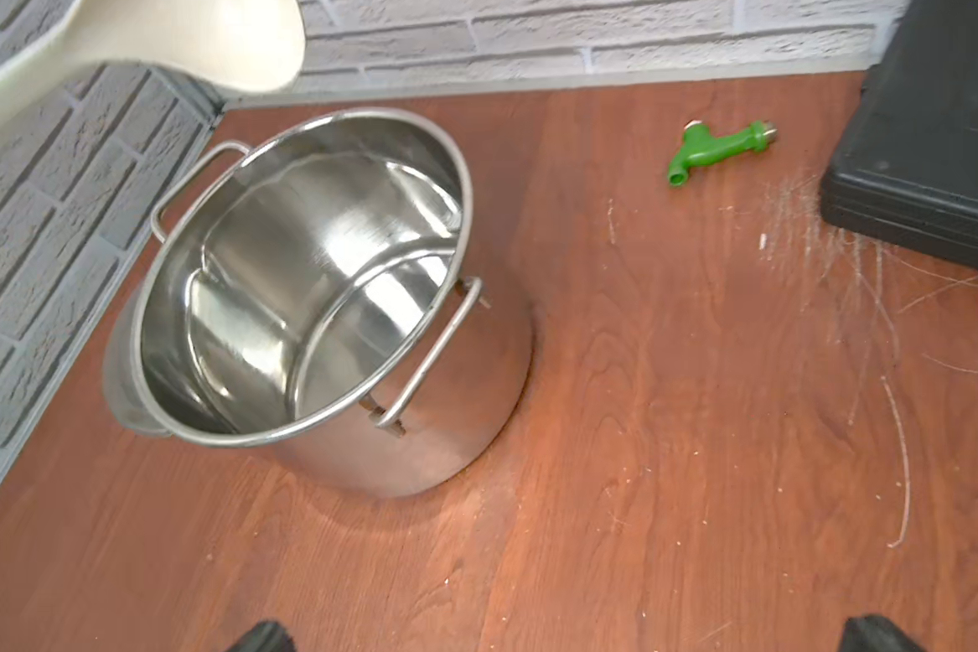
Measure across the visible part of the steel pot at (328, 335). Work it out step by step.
Real size ≈ 33.0 cm
Edges: (159, 240), (530, 344)
Size in pixels = √((530 - 159)² + (344 - 240)²) = 385 px
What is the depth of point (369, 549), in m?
0.463
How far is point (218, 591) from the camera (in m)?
0.477
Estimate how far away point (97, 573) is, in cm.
51.4
